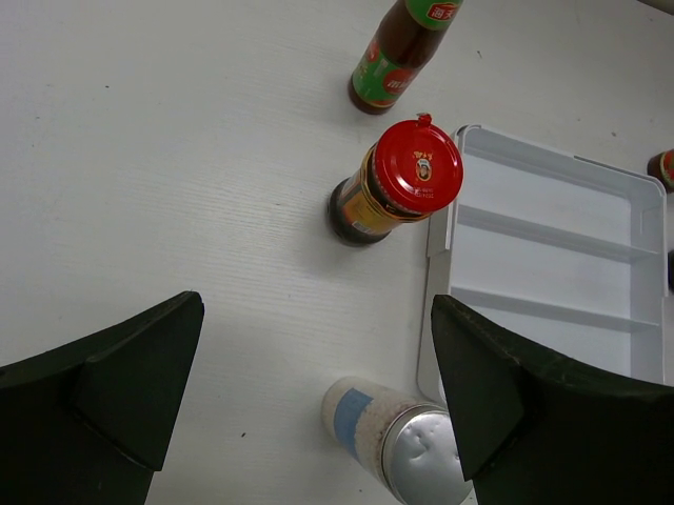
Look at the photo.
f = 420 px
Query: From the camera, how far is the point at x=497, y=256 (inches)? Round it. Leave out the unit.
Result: 17
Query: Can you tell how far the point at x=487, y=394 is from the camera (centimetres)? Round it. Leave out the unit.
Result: 10
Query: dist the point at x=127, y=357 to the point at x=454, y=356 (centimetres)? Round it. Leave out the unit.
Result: 9
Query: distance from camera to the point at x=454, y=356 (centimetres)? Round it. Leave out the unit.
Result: 12
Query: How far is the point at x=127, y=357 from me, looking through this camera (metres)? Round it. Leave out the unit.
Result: 0.10
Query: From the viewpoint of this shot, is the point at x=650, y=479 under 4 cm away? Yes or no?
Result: No.
